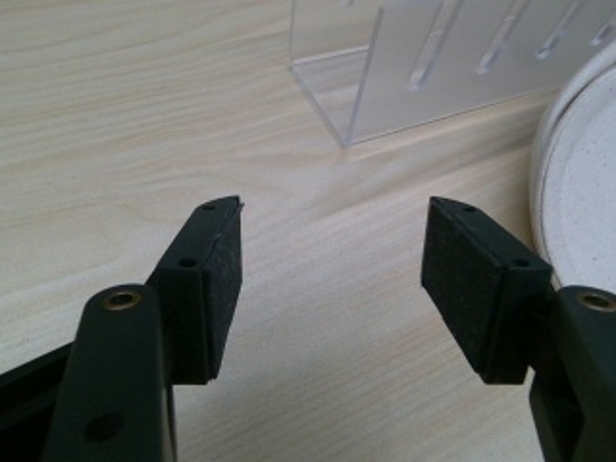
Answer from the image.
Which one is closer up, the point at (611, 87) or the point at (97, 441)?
The point at (97, 441), by the look of it.
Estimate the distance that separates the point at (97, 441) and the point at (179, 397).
Straight line: 89 millimeters.
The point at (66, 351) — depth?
It's roughly 70 millimeters from the lens.
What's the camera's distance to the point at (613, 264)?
Roughly 162 millimeters from the viewpoint.
